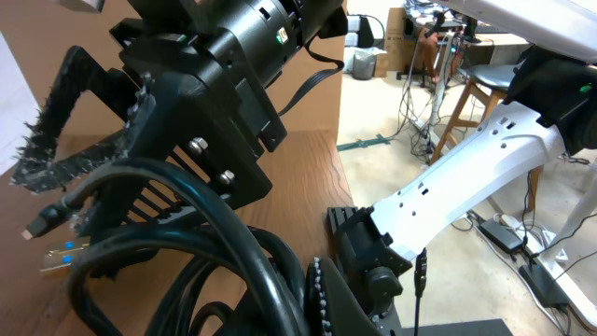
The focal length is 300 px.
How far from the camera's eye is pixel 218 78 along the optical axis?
11.0cm

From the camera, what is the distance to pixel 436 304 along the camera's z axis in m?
1.374

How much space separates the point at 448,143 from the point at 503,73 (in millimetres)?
733

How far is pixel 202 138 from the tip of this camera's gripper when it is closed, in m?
0.059

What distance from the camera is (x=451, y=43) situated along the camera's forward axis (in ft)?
6.803

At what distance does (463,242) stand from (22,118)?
193.7cm

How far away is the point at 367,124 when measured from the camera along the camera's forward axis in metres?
2.811

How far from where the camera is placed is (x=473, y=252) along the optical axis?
1.627 metres

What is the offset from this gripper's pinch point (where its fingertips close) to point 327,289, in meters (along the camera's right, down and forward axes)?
(0.007, -0.005, -0.023)

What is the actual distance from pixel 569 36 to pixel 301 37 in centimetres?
22.3

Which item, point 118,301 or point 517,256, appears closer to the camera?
point 118,301

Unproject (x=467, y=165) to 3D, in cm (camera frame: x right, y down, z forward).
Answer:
(17.4, -0.3, 31.3)

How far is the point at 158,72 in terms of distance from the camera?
0.396 feet

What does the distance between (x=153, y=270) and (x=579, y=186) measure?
2.681 m

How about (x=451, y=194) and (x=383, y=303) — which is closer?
(x=451, y=194)

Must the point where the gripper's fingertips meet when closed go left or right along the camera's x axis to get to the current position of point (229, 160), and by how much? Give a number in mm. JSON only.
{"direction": "left", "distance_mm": 28}

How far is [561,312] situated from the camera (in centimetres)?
136.0

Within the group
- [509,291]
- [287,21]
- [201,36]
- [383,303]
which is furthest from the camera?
[509,291]

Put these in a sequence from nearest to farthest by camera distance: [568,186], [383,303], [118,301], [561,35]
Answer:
[561,35] < [383,303] < [118,301] < [568,186]

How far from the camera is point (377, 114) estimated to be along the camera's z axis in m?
2.986

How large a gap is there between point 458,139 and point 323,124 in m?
1.621

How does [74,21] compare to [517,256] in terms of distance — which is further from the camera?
[517,256]

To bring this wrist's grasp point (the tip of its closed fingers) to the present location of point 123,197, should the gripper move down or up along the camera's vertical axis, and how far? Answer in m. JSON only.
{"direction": "up", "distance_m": 0.023}

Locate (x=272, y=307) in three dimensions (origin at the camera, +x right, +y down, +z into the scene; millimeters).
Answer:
(-6, 29, 64)

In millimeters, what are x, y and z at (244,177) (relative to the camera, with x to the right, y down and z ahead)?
(-24, 4, 129)

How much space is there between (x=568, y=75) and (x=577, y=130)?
53mm

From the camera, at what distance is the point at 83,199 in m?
0.107
